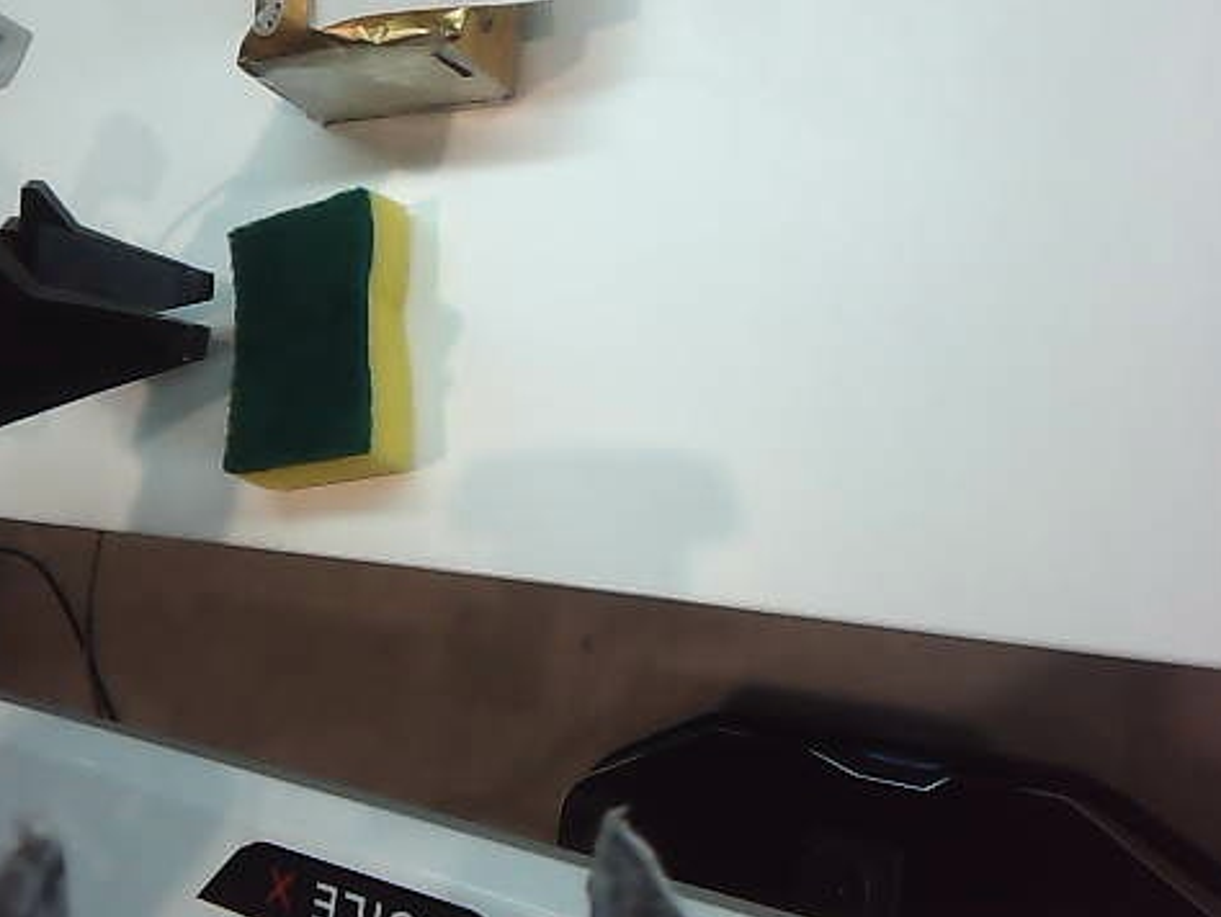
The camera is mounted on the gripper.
Starting from the middle of the photo, should the arm slide right or left to avoid the sponge?
Answer: Right
Of two statements, 'the sponge is left of the centre' and 'the sponge is right of the centre', which is false, the second or the first?
Answer: The second
